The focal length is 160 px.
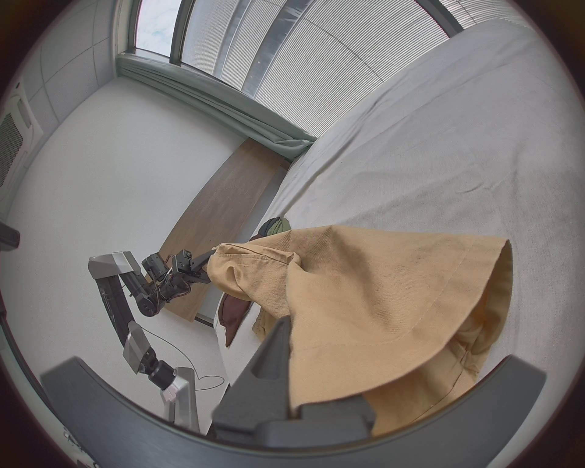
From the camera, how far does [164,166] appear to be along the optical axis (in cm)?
91.8

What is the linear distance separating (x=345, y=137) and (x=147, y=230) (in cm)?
124.6

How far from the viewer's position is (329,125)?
1.052 metres

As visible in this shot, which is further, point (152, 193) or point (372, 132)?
point (152, 193)

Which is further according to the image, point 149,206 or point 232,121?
point 232,121

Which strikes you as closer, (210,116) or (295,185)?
(295,185)

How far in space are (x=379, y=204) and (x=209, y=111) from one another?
1.550 metres

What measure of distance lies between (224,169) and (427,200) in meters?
1.261

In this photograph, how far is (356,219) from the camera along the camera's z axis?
27.6 cm

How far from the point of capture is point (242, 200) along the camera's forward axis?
1121 millimetres

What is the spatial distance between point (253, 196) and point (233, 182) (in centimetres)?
18.7

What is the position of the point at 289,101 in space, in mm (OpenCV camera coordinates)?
(-18, -990, 969)

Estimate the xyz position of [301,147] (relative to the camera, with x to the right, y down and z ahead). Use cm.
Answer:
(7.0, -69.0, 115.5)

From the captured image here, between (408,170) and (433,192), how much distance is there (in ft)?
0.248

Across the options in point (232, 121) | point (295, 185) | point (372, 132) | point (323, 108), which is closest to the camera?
point (372, 132)

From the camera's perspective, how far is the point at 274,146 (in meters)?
1.194

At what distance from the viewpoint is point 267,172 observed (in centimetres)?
128.3

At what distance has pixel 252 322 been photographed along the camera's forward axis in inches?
16.02

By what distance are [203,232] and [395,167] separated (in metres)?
1.044

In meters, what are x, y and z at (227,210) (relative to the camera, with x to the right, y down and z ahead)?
(-0.456, -0.170, 1.054)

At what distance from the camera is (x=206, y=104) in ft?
3.302

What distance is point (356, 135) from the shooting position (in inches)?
19.05

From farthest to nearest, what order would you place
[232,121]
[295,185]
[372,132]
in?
[232,121], [295,185], [372,132]
